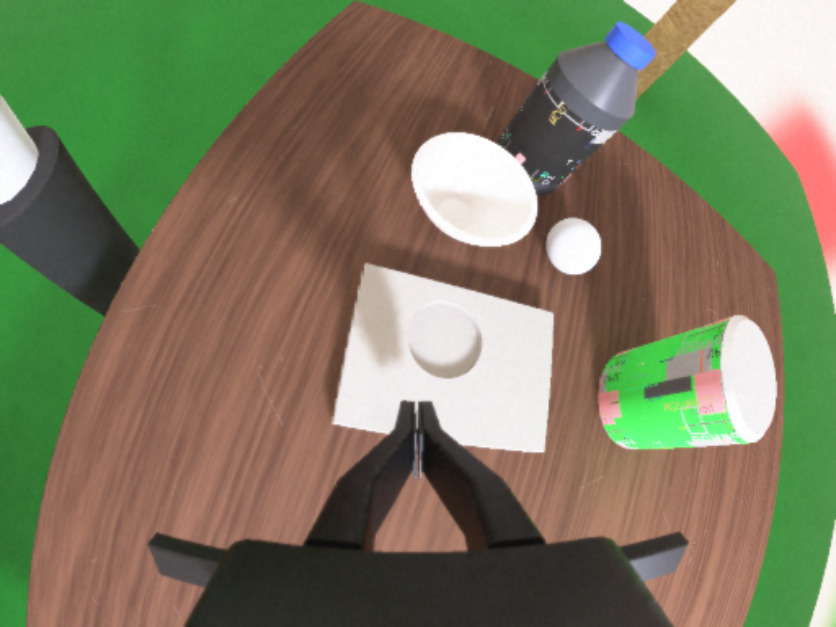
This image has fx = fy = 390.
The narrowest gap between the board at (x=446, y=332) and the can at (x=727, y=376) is 4.9 centimetres.
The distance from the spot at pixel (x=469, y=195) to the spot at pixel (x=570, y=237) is 7.5 centimetres.
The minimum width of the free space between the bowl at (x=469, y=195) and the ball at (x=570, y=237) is 2.7 centimetres.
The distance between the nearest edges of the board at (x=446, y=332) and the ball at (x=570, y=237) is 3.4 centimetres.
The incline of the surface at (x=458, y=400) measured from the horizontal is 0°.
